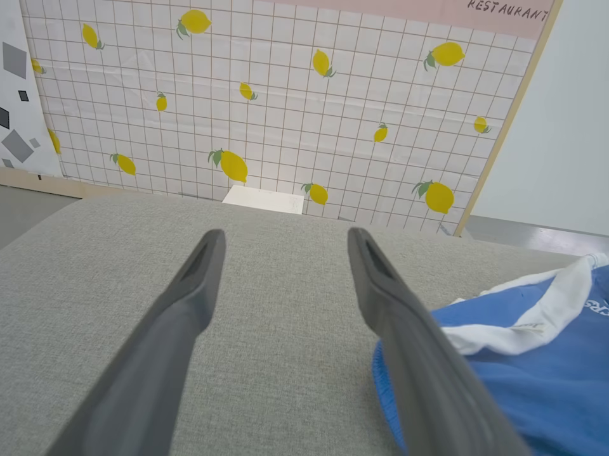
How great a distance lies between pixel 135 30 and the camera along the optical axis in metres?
0.695

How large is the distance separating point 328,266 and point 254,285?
7.8 centimetres

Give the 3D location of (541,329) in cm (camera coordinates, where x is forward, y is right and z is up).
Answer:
(24.2, 17.3, -7.4)

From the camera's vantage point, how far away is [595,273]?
323 millimetres

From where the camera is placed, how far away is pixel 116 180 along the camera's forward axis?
93.1 centimetres

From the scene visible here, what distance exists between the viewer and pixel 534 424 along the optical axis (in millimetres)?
169

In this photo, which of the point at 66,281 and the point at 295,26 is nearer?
the point at 66,281

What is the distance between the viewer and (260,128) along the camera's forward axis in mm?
819

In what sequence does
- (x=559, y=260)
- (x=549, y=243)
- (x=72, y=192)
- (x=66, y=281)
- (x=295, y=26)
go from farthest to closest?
(x=549, y=243) → (x=72, y=192) → (x=295, y=26) → (x=559, y=260) → (x=66, y=281)

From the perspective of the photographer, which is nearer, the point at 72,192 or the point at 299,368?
the point at 299,368

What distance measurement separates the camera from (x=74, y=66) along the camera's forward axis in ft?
2.433

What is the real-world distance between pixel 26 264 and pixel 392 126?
78.4cm

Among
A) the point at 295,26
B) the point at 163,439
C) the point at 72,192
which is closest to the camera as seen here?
the point at 163,439

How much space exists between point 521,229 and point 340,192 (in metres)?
0.687

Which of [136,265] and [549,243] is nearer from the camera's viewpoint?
[136,265]

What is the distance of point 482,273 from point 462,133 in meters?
0.582

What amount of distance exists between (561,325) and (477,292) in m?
0.069

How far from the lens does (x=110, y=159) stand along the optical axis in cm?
89.1

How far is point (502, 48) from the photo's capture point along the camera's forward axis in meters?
0.702

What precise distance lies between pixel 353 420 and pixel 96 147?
3.328ft

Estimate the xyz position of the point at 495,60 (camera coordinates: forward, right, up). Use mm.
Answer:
(715, 431, 380)

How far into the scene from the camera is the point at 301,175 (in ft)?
2.918

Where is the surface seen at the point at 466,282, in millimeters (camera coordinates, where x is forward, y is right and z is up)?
(327, 161, -54)
